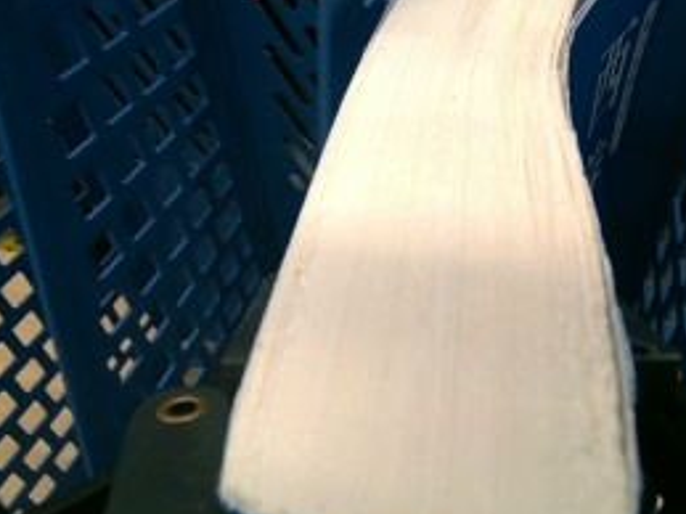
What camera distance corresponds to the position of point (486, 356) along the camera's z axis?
0.067 metres

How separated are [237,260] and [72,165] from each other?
0.327 ft

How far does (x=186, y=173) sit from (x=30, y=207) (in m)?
0.068

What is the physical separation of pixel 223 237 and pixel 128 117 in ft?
0.238

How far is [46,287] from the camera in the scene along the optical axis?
0.156m

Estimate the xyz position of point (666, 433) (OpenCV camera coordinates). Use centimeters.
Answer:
(4.3, 2.3, 7.3)

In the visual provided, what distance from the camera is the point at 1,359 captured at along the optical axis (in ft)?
1.292

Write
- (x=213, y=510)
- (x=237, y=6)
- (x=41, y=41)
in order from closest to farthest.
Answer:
(x=213, y=510), (x=41, y=41), (x=237, y=6)

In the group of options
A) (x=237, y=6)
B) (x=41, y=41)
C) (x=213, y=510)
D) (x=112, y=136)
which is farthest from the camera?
(x=237, y=6)

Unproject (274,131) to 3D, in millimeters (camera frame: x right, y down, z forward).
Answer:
(-27, -50, 231)

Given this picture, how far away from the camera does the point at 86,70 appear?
0.525ft

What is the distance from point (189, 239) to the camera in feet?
0.709

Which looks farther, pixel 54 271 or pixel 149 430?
pixel 54 271

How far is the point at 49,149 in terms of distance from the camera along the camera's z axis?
15.1cm

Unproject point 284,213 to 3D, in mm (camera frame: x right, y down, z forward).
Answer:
(-25, -19, 258)

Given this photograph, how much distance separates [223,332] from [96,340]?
78 mm

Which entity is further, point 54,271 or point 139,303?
point 139,303

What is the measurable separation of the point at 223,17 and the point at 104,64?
0.056 m

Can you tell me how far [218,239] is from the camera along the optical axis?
0.773 feet

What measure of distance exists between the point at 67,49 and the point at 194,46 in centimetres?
5.1

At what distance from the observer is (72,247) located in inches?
6.42

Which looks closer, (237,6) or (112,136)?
(112,136)

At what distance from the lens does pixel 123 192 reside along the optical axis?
0.592 ft
